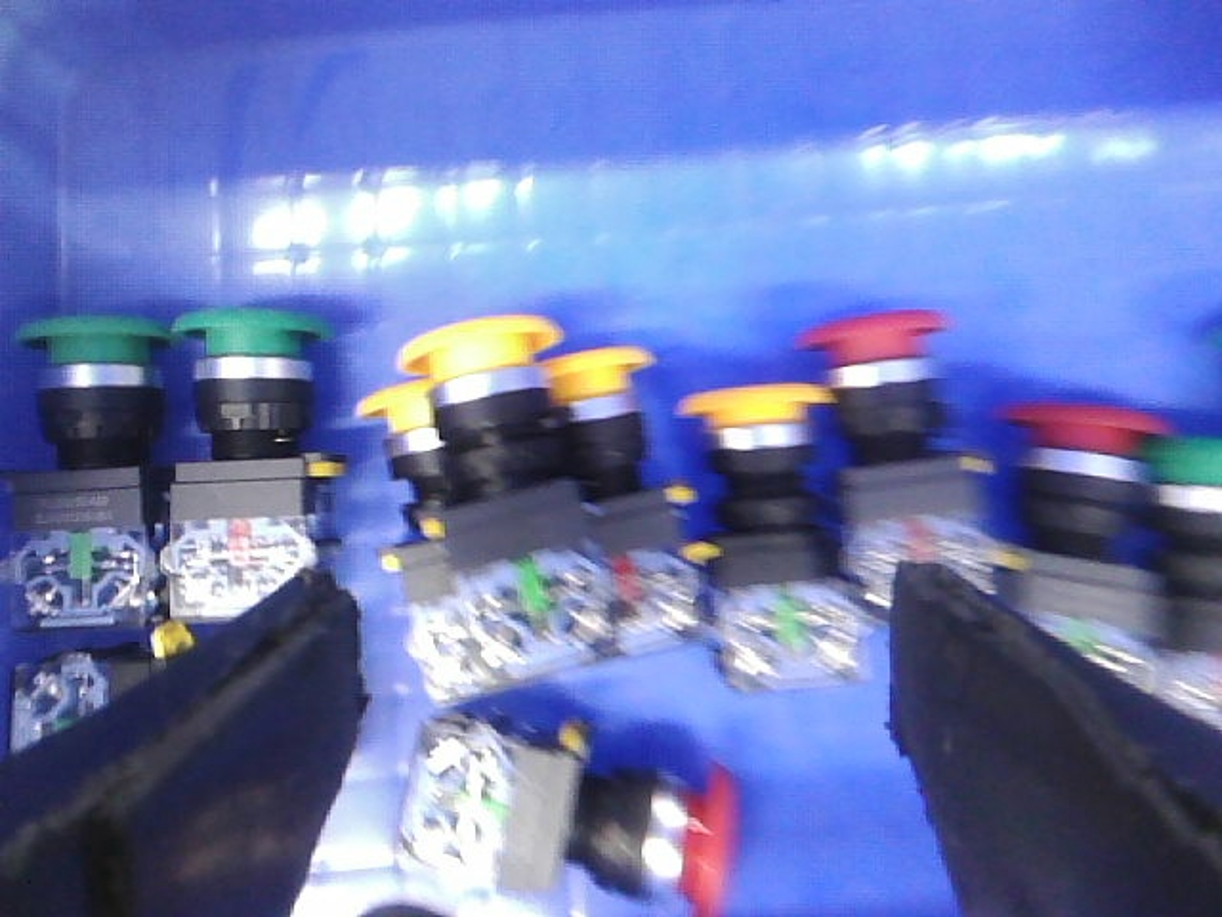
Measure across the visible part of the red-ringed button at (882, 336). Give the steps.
Actual size ≈ 3.6 cm
Edge pixels: (801, 346), (943, 329)
Apparent size = √((943 − 801)² + (346 − 329)²) = 143 px
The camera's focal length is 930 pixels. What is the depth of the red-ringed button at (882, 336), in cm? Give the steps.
Distance = focal length × actual size ÷ apparent size = 930 × 3.6 ÷ 143 = 23.4 cm
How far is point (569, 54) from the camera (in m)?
0.273
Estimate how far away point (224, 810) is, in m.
0.076
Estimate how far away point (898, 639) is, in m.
0.108
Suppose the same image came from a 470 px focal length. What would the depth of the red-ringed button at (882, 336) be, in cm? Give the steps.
Distance = focal length × actual size ÷ apparent size = 470 × 3.6 ÷ 143 = 11.8 cm
